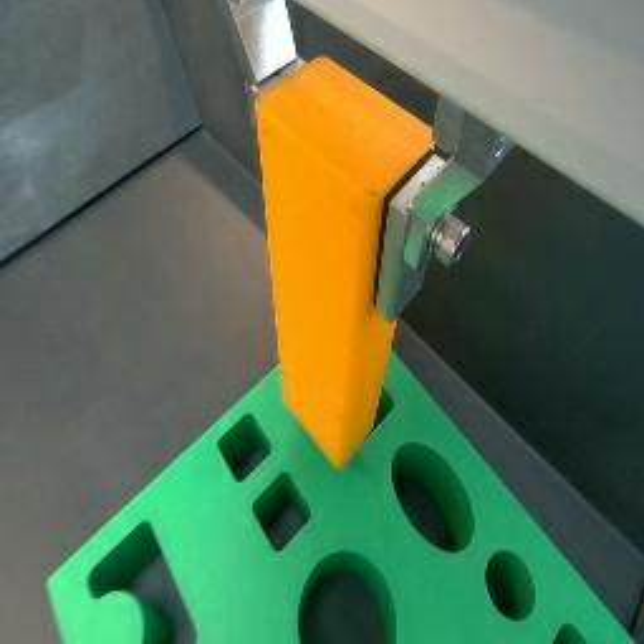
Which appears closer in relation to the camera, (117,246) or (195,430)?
(195,430)

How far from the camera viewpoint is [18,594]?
10.16 inches

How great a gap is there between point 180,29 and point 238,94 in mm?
114

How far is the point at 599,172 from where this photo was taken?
2.55 inches

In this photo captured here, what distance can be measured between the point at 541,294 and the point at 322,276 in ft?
0.638

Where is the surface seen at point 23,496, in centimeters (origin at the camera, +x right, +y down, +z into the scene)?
(-22.0, 9.7, 28.5)

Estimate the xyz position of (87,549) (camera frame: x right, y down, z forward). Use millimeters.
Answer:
(-136, 99, 224)

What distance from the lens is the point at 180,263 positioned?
0.382m

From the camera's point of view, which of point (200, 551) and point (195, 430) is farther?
point (195, 430)

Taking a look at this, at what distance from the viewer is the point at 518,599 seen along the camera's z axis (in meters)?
0.230

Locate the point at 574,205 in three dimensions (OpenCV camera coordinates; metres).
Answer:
(0.151, -0.052, 0.235)

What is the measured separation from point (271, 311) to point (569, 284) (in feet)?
0.755

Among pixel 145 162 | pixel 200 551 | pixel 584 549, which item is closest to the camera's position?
pixel 200 551

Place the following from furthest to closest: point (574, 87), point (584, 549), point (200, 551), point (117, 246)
point (117, 246), point (584, 549), point (200, 551), point (574, 87)

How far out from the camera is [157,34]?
0.448m

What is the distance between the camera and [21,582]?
10.29 inches

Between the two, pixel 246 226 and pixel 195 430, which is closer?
pixel 195 430

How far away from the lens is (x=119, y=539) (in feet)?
0.742

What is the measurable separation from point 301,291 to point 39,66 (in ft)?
1.354

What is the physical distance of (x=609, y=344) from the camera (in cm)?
24.6

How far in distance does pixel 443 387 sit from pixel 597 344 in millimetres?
110

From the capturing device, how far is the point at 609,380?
0.252 metres

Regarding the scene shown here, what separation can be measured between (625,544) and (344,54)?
0.327m
